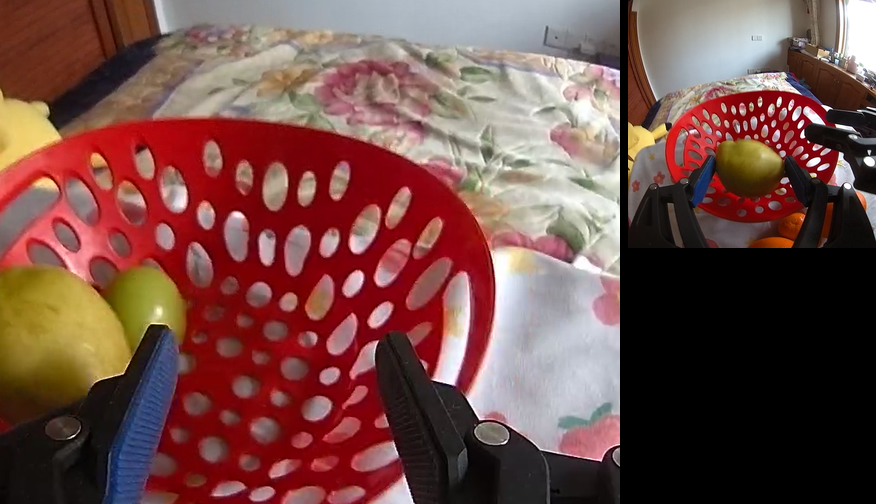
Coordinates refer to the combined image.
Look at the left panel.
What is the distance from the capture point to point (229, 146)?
0.278 m

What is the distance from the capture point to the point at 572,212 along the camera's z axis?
712 mm

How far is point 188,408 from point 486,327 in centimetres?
16.3

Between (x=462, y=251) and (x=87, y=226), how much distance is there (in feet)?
0.668

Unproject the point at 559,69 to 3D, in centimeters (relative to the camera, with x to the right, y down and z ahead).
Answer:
(62.6, -43.3, 102.1)

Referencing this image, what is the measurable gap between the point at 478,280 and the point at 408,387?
3.28 inches

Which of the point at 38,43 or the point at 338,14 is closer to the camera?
the point at 38,43

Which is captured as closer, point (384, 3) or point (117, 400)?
point (117, 400)

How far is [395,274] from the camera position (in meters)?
0.234

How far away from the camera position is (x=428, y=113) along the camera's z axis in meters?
0.942

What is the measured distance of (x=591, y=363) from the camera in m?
0.243

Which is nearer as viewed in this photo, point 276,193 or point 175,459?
point 175,459

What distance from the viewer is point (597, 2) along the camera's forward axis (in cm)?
147.2

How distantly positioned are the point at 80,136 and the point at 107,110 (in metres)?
0.771

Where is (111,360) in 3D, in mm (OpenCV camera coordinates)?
(-66, 38, 151)

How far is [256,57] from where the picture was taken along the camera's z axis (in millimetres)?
1114

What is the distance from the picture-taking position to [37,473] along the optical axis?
0.209 feet
